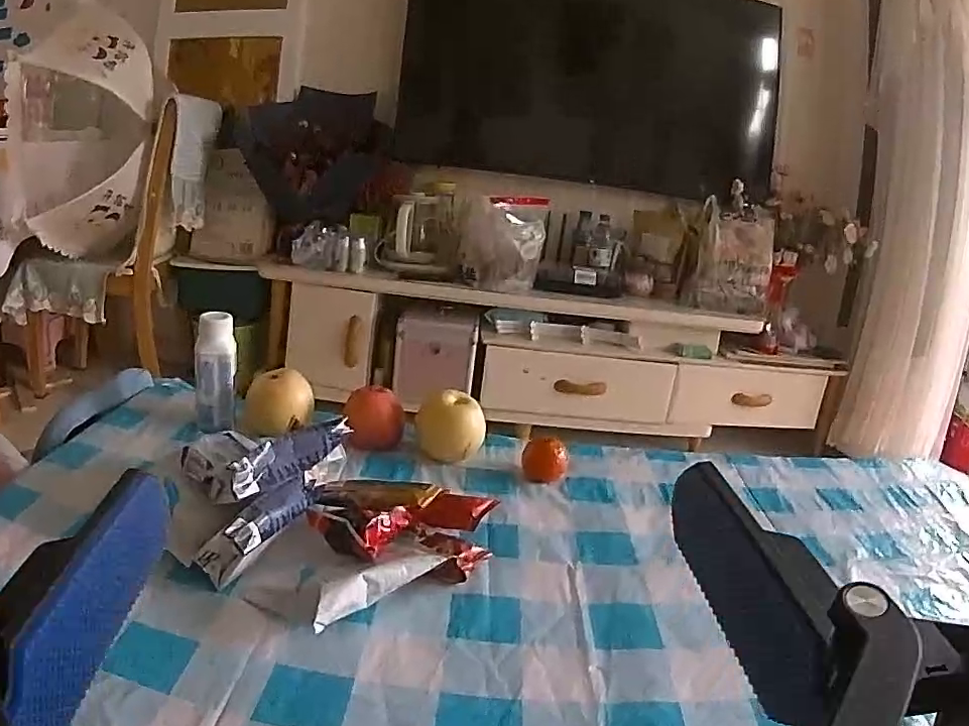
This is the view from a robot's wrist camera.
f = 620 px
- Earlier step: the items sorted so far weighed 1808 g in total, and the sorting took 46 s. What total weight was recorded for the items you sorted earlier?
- The recorded total weight was 1808 g.
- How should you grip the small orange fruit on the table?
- Close your jaws gently around its sides so it isn't squashed and doesn't roll away.
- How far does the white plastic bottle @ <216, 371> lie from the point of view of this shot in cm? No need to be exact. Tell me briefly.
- Approximately 68 centimetres.
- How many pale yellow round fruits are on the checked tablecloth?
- Two
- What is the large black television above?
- It is above the long, light-coloured cabinet with clutter on top.
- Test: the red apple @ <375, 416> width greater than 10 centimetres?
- no
